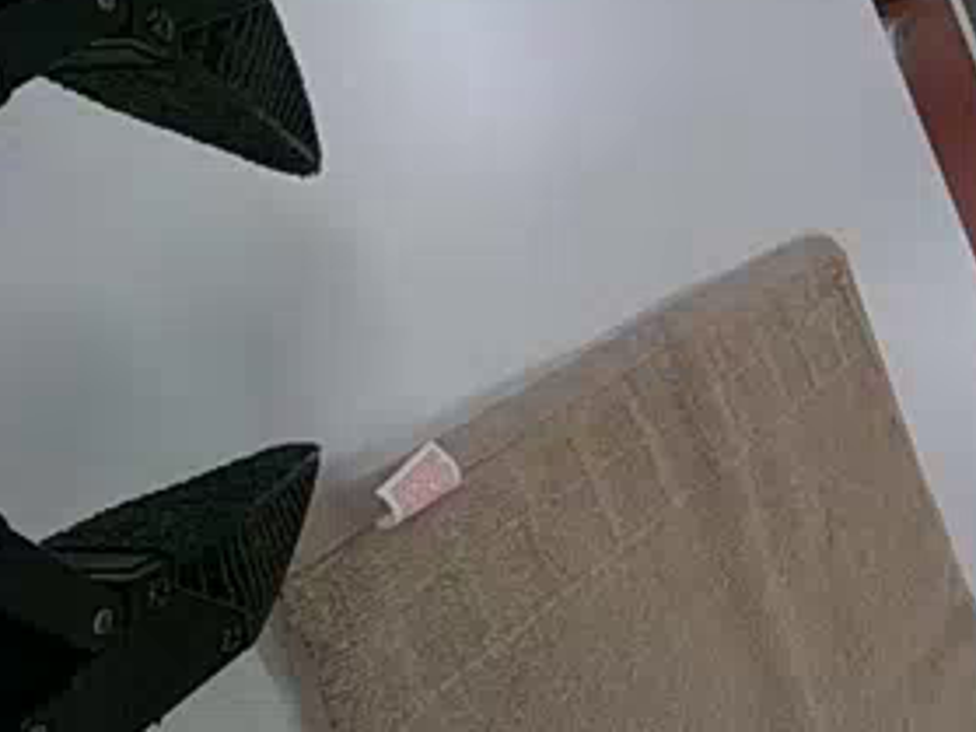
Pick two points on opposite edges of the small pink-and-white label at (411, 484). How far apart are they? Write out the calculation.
Real size ≈ 2.5 cm
Endpoints: (384, 503), (451, 458)
Size in the image = √((451 − 384)² + (503 − 458)²) = 81 px
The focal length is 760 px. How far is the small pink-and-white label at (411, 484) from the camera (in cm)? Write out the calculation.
Distance = focal length × real size / size in the image = 760 × 2.5 / 81 = 23.5 cm
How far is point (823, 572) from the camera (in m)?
0.357
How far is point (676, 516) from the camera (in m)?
0.313
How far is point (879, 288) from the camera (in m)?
0.452
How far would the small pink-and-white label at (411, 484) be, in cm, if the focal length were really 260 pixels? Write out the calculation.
Distance = focal length × real size / size in the image = 260 × 2.5 / 81 = 8.0 cm
